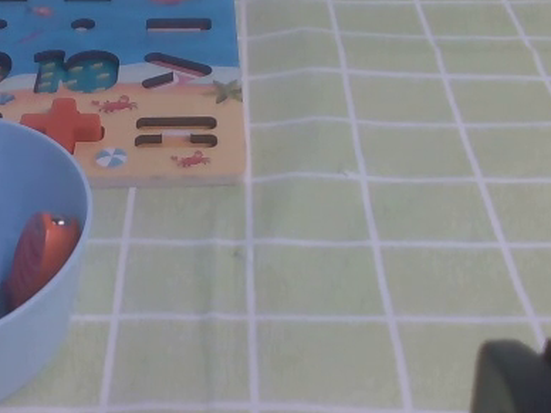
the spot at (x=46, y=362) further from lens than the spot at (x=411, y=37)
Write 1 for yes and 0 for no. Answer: 0
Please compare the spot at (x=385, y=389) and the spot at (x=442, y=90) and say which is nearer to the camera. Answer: spot at (x=385, y=389)
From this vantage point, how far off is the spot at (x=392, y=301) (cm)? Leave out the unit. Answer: 32.3
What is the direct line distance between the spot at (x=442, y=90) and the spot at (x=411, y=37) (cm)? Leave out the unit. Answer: 5.6
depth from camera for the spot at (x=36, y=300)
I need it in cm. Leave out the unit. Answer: 25.9
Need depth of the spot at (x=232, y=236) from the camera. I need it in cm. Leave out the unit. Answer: 35.5
